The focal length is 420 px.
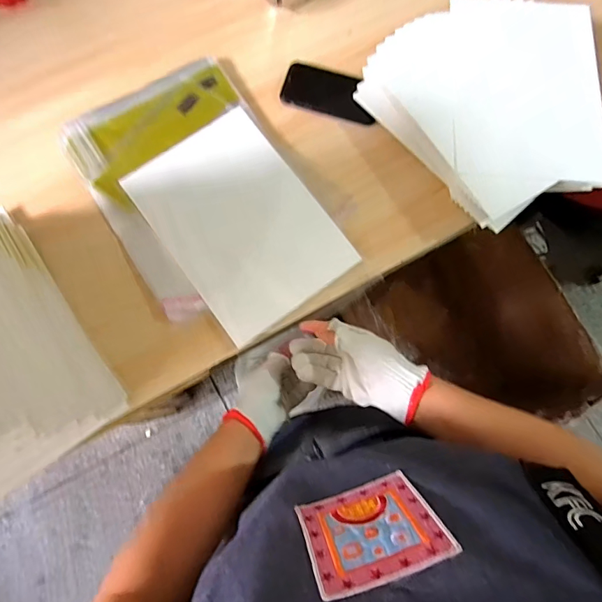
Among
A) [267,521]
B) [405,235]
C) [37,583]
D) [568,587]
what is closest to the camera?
[568,587]

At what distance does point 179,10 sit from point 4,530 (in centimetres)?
141.4

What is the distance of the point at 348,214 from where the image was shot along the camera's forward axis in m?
0.60

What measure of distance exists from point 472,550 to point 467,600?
2.9cm

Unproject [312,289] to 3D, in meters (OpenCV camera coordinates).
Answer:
(0.016, -0.016, 0.590)

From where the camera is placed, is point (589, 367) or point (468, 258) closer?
point (589, 367)

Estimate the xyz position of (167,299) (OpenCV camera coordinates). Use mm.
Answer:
(-174, -1, 549)

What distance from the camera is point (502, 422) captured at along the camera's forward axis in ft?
1.29

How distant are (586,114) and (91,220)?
0.69 meters

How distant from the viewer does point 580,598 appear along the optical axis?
0.656ft

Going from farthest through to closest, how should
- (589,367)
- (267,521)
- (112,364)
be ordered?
(589,367), (112,364), (267,521)

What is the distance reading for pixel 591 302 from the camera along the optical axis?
1.42 m

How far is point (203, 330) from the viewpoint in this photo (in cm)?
55.2

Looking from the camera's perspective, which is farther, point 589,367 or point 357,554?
point 589,367

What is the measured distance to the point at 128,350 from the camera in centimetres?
54.8

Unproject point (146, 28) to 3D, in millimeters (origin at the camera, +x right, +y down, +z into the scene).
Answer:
(-264, -464, 719)

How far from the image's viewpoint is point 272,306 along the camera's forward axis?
59.2cm

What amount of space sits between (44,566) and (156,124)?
1246 mm

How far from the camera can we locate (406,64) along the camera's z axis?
60.0 cm

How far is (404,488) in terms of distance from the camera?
28.7cm

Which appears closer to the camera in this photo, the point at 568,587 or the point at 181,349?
the point at 568,587

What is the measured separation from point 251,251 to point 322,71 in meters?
0.30

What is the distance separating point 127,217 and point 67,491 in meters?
1.03
